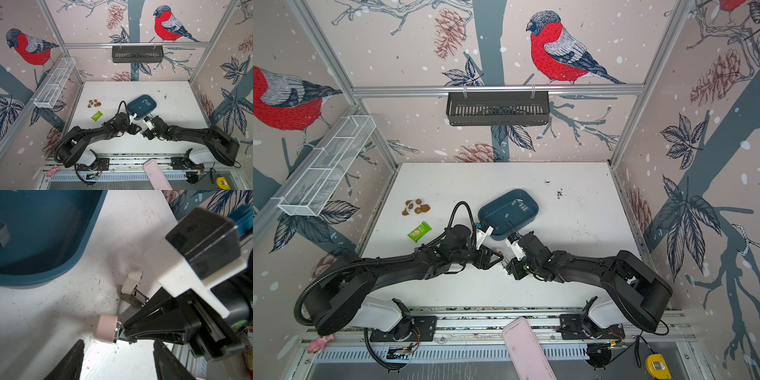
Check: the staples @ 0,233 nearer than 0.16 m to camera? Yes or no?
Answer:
Yes.
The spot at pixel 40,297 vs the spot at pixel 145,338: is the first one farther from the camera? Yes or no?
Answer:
No.
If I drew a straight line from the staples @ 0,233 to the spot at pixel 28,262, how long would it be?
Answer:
0.031 m.
